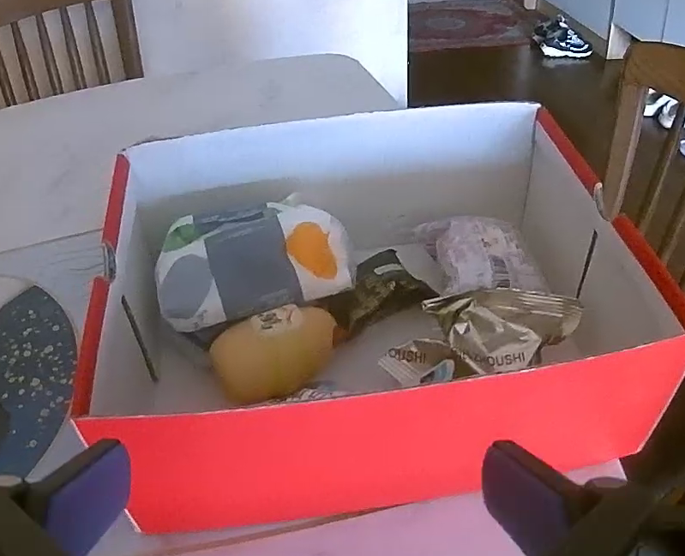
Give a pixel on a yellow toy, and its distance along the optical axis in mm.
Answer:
(272,358), 340 mm

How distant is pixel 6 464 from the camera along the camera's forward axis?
0.34 metres

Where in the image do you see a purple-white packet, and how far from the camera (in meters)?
(483, 254), 0.390 meters

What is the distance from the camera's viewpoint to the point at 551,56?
8.234 ft

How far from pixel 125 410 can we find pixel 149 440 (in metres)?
0.07

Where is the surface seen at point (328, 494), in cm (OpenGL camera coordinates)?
(-0.6, -10.4, -29.4)

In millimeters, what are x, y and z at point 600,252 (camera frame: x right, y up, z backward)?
(147, 15, -343)

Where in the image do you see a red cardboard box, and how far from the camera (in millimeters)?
[383, 444], 265 millimeters

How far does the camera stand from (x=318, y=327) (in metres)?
0.35

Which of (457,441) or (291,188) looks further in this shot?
(291,188)

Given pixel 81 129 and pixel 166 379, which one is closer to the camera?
pixel 166 379

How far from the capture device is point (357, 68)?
0.70 m

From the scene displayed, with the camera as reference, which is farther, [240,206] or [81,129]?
[81,129]

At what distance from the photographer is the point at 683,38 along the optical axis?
1.98m

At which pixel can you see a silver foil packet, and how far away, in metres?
[504, 328], 0.348 metres

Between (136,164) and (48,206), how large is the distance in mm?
196

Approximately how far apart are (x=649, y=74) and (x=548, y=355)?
0.56 meters

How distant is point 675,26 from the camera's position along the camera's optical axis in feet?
6.58

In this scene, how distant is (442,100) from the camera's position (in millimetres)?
2242

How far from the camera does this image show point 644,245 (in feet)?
0.98

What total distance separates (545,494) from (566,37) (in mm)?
2792
